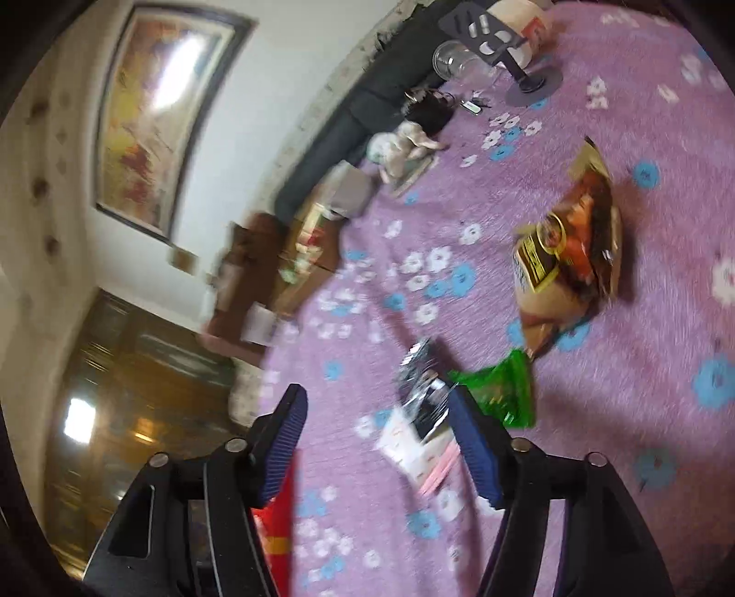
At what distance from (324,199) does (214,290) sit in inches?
47.48

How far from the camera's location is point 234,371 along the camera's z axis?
3.13 metres

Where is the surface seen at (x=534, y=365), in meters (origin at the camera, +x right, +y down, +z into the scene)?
(0.090, 0.028, 0.140)

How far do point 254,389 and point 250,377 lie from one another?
0.959 feet

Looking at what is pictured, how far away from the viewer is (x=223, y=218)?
6.012 ft

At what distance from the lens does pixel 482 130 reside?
0.25m

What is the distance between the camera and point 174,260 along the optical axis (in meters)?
2.13

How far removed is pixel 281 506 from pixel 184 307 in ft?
10.65

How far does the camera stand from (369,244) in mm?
360

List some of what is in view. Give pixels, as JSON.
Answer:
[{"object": "cloth", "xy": [643, 413]}]

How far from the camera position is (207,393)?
109.52 inches

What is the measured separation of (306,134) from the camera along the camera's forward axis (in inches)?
53.95

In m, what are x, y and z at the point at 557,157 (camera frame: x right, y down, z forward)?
(0.141, -0.123, 0.159)

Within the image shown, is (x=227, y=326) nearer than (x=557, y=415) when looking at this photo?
No

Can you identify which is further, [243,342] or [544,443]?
[243,342]

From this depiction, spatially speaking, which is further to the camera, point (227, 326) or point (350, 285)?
point (227, 326)

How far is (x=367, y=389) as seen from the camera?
0.26 m

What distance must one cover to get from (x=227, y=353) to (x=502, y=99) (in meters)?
1.54
